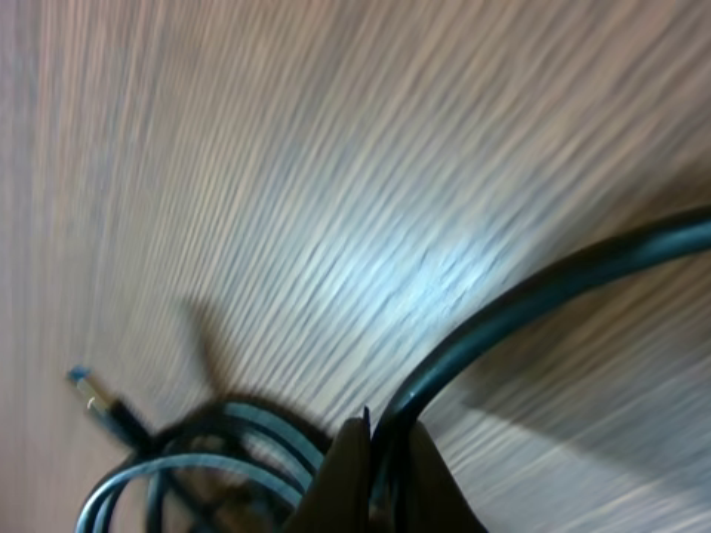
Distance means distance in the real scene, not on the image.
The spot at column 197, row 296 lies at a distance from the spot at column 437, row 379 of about 91 millimetres.
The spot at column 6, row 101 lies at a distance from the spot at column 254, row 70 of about 129 millimetres.
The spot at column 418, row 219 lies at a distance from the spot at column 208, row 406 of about 113 millimetres.
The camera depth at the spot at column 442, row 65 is 86 millimetres.
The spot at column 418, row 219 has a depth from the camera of 99 millimetres.
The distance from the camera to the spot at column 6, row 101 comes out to 185 millimetres.
